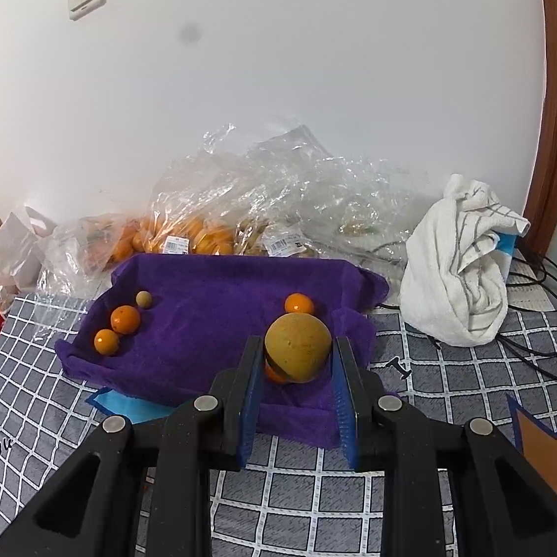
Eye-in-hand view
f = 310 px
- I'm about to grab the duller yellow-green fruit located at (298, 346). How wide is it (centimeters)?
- Probably around 2.6 cm.
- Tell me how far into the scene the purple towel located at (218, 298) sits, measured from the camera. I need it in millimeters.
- The camera is 397 mm from the purple towel located at (218, 298).
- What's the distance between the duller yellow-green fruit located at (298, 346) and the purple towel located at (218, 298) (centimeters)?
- They're about 30.4 cm apart.
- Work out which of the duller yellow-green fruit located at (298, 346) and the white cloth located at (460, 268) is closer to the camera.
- It's the duller yellow-green fruit.
